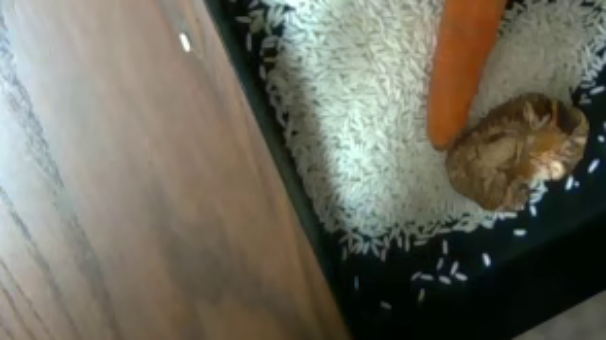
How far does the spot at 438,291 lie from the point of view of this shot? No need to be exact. Maybe 31 centimeters.
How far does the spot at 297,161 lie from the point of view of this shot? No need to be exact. Maybe 27 centimeters.
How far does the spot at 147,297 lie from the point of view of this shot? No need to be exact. Maybe 28 centimeters.
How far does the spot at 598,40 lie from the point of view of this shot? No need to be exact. Maybe 28 centimeters.
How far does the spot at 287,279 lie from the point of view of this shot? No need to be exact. Maybe 29 centimeters.
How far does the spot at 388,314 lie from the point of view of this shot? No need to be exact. Maybe 30 centimeters.
